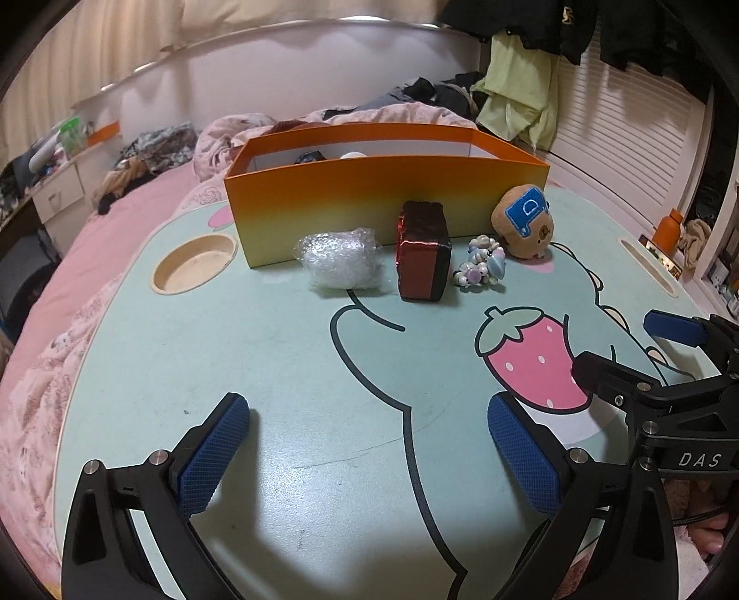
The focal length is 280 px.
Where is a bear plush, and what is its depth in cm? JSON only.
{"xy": [522, 221], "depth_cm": 16.6}
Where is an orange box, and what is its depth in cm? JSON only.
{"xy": [281, 201], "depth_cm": 15.0}
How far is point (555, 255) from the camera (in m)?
0.197
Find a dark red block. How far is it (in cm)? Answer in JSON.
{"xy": [424, 244], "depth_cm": 13.3}
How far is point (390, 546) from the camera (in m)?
0.074
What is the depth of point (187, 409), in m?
0.109
